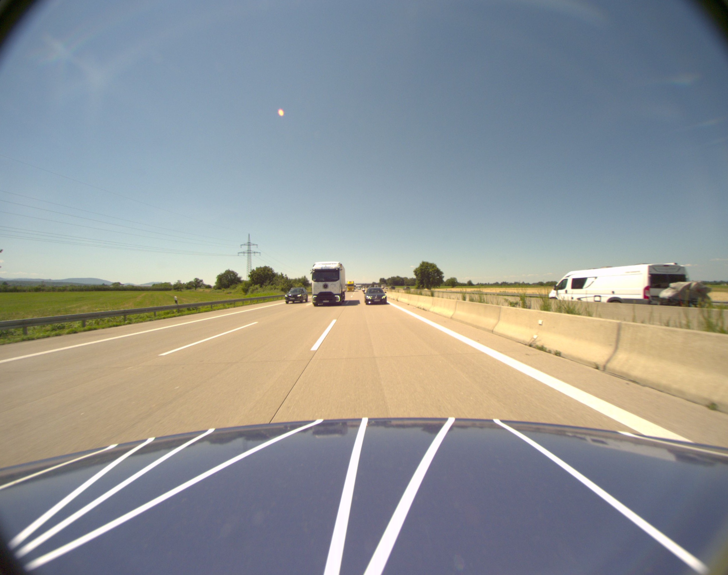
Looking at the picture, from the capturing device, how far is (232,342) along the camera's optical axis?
8252 mm

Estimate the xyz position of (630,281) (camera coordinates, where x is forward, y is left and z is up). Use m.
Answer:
(12.46, -12.91, 0.45)

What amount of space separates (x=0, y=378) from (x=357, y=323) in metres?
9.66

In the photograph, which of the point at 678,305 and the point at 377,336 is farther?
the point at 678,305

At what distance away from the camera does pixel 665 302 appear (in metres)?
10.7

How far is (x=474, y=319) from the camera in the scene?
917 cm

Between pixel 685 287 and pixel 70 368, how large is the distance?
2005 centimetres

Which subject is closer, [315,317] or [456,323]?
[456,323]

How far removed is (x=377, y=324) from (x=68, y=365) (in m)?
9.21

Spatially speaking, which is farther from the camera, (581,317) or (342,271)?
(342,271)

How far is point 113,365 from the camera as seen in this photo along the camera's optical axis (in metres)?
6.07

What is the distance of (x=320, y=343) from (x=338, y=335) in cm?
123

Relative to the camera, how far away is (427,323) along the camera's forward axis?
10.8 m

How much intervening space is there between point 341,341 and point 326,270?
577 inches

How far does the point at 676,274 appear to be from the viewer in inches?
412

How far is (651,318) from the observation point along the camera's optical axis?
561 centimetres

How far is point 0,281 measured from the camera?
627 inches

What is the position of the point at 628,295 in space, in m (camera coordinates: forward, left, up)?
(12.22, -12.59, -0.24)

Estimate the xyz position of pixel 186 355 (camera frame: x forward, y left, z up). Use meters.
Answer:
(6.76, 4.73, -1.73)

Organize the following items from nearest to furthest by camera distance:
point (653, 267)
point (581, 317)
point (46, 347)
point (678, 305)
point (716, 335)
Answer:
point (716, 335) < point (581, 317) < point (46, 347) < point (678, 305) < point (653, 267)

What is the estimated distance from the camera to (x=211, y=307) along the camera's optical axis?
70.5 ft

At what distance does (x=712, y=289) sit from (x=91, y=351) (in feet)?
69.0

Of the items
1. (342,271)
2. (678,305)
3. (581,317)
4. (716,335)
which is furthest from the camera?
(342,271)
